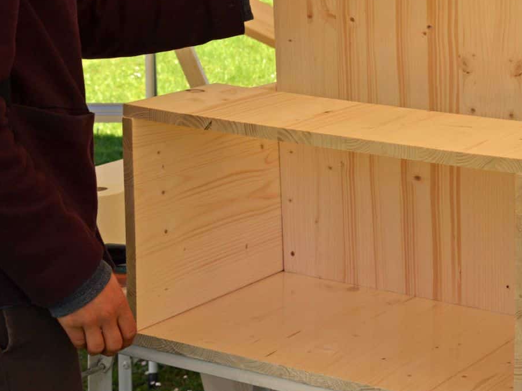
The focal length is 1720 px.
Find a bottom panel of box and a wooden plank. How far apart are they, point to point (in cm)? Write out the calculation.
Bottom panel of box: pixel (355, 346), depth ≈ 239.1 cm
Wooden plank: pixel (369, 128), depth ≈ 225.4 cm
Offset in the image plane ≈ 30.4 cm
Depth offset = 239.1 - 225.4 = 13.7 cm
Straight-line distance = √(offset in the image plane² + depth offset²) = √(30.4² + 13.7²) = 33.3 cm
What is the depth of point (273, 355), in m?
2.360
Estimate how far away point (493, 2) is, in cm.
234.0
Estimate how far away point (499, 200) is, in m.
2.474
